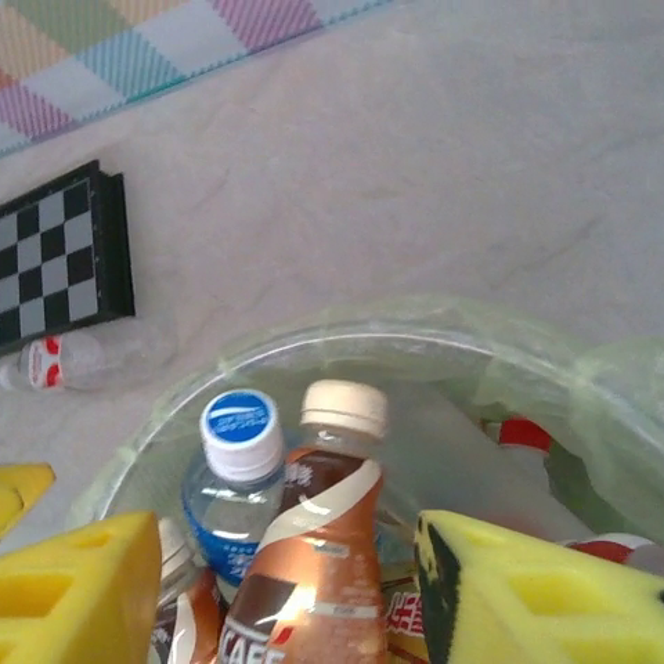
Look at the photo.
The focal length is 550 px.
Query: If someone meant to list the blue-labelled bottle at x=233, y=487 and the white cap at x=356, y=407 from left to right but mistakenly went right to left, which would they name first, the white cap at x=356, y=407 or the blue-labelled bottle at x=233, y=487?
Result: the white cap
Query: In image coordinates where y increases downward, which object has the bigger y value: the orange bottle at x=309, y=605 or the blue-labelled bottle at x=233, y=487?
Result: the orange bottle
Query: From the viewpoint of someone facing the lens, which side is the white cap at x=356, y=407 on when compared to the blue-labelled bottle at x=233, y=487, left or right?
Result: left
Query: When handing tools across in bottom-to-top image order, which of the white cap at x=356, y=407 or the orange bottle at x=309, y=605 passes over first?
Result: the orange bottle
